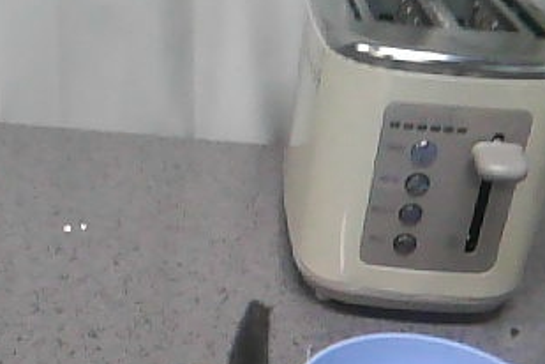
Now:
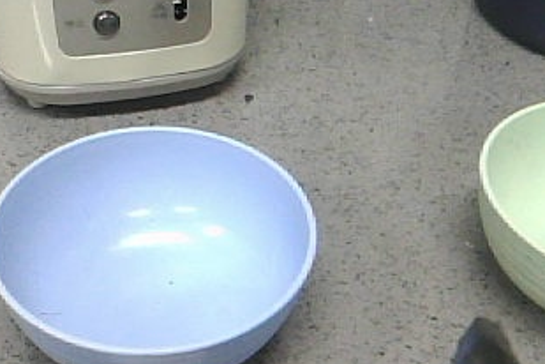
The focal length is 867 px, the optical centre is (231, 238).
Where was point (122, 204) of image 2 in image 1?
out of view
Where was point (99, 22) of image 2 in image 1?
[399, 241]
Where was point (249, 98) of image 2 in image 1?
[515, 331]
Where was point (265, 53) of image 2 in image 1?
[534, 295]
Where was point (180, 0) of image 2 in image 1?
[472, 237]
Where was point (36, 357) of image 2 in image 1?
out of view
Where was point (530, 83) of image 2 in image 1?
out of view
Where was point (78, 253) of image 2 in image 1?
out of view
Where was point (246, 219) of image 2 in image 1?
out of view
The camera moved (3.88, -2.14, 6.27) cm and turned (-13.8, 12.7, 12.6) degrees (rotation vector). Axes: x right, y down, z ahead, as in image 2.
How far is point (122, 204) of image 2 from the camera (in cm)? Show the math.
In image 1: out of view, so can't triangulate
Depth by eye ~ 40.8 cm
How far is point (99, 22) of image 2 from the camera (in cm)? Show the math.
In image 1: (399, 241)
Lens distortion: small
With the camera's turn undone = (399, 241) rotated by (13.8, -12.7, -12.6) degrees = (181, 14)
Shift in x = 181 - 99 = 82 px
Pixels from centre = 181 - 231 = -50 px
Depth = (focal length * move right - pixels from centre * move ahead) / shift = (867 * 3.88 - (-50) * 6.27) / 82 = (3363.96 - (-313.5)) / 82 = 3677.46 / 82 = 44.8 cm
